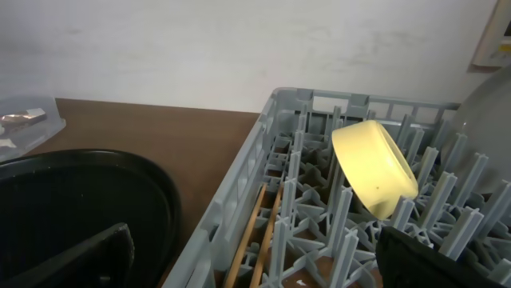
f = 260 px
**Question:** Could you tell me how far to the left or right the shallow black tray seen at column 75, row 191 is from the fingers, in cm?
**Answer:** 25.8 to the left

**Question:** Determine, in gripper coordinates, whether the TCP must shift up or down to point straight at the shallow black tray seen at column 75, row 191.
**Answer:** down

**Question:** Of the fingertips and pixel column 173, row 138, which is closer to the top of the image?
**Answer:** pixel column 173, row 138

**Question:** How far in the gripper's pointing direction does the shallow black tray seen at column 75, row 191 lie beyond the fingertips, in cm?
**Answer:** 23.5

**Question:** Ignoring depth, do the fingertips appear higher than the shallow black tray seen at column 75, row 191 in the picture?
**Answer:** no

